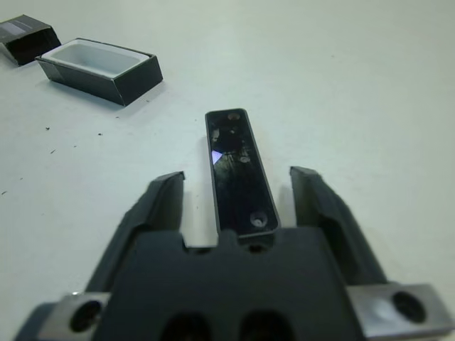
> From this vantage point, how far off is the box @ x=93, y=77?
0.164 m
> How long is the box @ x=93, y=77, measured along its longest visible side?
0.110 m
